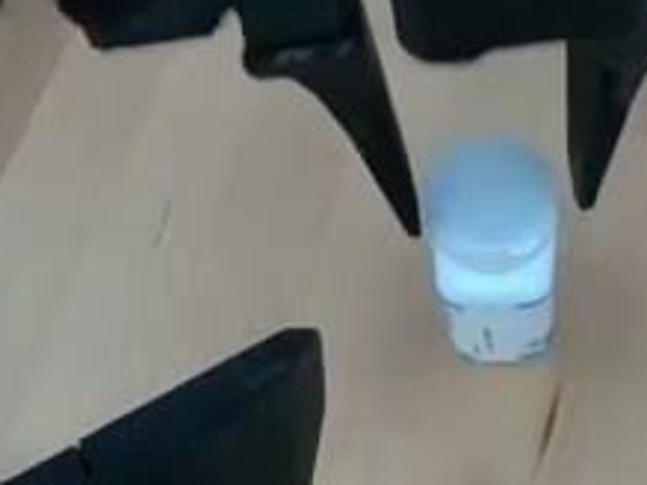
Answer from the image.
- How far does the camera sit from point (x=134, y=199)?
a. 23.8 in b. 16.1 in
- b
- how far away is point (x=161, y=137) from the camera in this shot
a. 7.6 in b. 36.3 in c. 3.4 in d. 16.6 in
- d
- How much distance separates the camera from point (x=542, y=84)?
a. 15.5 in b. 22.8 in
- a
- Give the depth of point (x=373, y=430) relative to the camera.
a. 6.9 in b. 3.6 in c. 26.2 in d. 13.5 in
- d
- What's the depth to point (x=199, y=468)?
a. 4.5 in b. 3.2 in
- b
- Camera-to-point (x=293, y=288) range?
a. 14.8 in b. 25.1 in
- a
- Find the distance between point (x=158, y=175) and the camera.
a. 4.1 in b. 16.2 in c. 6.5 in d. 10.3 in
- b
